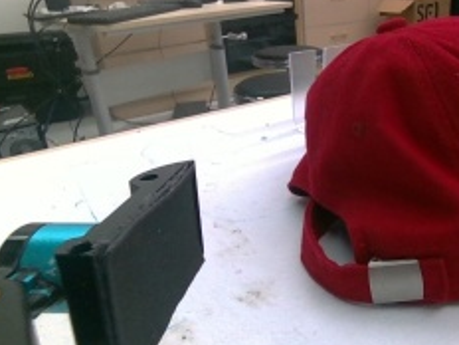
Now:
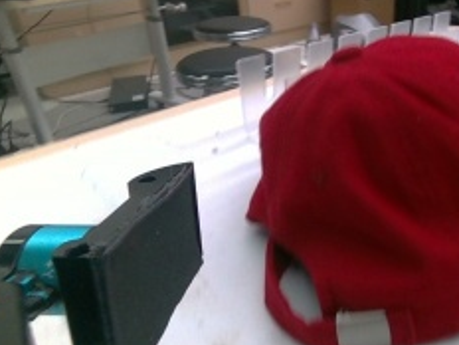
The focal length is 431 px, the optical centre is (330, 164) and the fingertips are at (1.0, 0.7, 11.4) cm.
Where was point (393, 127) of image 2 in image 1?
[433, 81]
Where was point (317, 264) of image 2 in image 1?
[353, 213]
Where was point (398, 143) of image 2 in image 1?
[437, 96]
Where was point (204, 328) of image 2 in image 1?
[241, 275]
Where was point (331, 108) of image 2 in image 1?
[373, 64]
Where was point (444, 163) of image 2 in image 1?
out of view
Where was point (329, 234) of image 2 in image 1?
[365, 187]
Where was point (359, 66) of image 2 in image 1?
[402, 32]
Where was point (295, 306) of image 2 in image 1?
[330, 257]
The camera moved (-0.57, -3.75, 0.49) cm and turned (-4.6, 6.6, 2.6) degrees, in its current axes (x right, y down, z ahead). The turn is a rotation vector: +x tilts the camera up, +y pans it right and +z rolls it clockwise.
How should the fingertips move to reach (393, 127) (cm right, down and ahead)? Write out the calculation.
Match in image 1: (433, 81)
Lens distortion: small
Without the rotation = (433, 81) rotated by (4.6, -6.6, -2.6) degrees = (379, 43)
Disparity in y = 43 - 127 = -84 px
Pixels from centre = 43 - 164 = -121 px
Depth = (focal length × move down - pixels from centre × move ahead) / disparity = (431 × (-3.75) - (-121) × 0.49) / (-84) = (-1616.25 - (-59.29)) / (-84) = -1556.96 / (-84) = 18.5 cm
Right of the camera = (x - centre x) × depth / focal length = (393 - 330) × 18.5 / 431 = 2.7 cm
Down from the camera = (y - centre y) × depth / focal length = (127 - 164) × 18.5 / 431 = -1.6 cm
Offset = (right, down, depth) - fingertips = (2.7, -1.6, 18.5) - (1.0, 0.7, 11.4) = (1.7, -2.3, 7.1) cm
Would the fingertips close on that exact spot? no
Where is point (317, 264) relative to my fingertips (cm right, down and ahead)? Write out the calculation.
Match in image 1: (353, 213)
Lens distortion: small
Without the rotation = (353, 213) rotated by (4.6, -6.6, -2.6) degrees = (305, 178)
Disparity in y = 178 - 264 = -86 px
Pixels from centre = 178 - 164 = 14 px
Depth = (focal length × move down - pixels from centre × move ahead) / disparity = (431 × (-3.75) - 14 × 0.49) / (-86) = (-1616.25 - 6.86) / (-86) = -1623.11 / (-86) = 18.9 cm
Right of the camera = (x - centre x) × depth / focal length = (317 - 330) × 18.9 / 431 = -0.6 cm
Down from the camera = (y - centre y) × depth / focal length = (264 - 164) × 18.9 / 431 = 4.4 cm
Offset = (right, down, depth) - fingertips = (-0.6, 4.4, 18.9) - (1.0, 0.7, 11.4) = (-1.6, 3.7, 7.5) cm
Would the fingertips close on that exact spot? no
